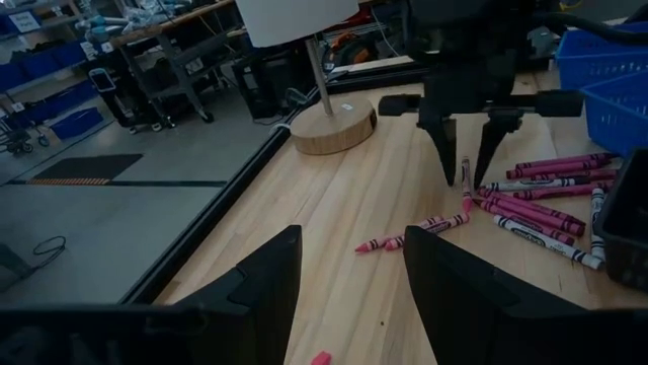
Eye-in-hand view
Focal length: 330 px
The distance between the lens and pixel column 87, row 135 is 460 cm.
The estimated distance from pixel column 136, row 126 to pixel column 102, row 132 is 93 cm.
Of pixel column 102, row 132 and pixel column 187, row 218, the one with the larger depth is pixel column 102, row 132.
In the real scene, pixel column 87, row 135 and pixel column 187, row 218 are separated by 367 cm, point to point.
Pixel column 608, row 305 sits 22 cm from the camera.
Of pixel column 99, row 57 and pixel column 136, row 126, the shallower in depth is pixel column 99, row 57.
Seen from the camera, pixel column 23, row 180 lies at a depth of 373 cm.
